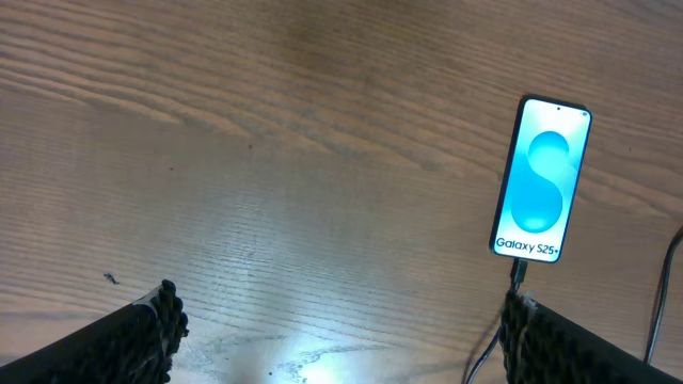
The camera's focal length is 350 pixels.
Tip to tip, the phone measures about 15.7 cm.
